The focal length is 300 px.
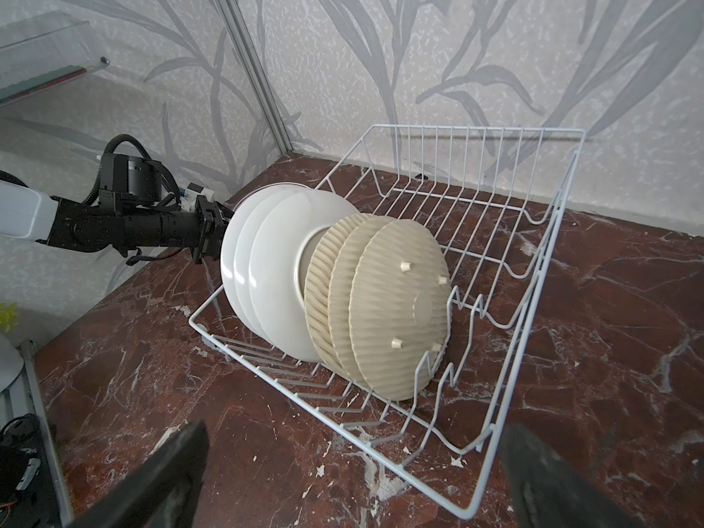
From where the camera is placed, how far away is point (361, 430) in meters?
0.338

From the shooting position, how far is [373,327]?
278mm

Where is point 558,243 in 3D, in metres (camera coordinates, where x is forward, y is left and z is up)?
(0.432, -0.300, 0.028)

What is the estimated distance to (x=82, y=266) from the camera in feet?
2.118

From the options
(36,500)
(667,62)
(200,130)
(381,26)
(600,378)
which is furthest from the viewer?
(200,130)

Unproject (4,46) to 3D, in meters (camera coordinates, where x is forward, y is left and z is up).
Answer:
(0.459, 0.540, 0.315)

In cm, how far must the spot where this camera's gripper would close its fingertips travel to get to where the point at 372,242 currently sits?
20.6

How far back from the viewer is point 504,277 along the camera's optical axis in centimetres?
41.8

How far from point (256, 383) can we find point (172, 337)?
20.4 cm

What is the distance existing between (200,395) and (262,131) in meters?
0.687

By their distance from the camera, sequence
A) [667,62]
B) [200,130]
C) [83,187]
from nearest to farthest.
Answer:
[667,62] < [83,187] < [200,130]

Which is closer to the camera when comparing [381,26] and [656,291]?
[656,291]

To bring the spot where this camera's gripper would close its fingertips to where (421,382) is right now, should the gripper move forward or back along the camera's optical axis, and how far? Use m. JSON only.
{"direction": "forward", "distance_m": 0.227}

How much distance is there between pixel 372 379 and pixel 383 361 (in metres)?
0.019

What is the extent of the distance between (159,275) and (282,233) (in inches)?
17.95

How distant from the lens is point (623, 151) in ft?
1.370

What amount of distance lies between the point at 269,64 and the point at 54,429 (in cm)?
79.9

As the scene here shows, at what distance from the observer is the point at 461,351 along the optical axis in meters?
0.367

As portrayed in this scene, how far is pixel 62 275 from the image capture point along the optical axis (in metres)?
0.625

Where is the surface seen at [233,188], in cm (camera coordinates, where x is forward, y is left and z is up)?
(84.4, 33.7, 20.0)

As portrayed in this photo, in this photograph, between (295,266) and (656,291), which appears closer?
(295,266)

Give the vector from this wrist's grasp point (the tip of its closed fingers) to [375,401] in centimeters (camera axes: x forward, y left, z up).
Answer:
(26.0, -2.8, -10.2)

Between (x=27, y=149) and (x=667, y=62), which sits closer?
(x=667, y=62)

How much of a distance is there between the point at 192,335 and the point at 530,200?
0.610 meters

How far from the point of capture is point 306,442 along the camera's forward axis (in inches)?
13.53

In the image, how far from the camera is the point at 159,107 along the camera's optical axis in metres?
0.663

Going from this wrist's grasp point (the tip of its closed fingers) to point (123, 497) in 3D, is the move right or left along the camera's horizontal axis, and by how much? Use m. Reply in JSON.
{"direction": "left", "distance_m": 0.051}
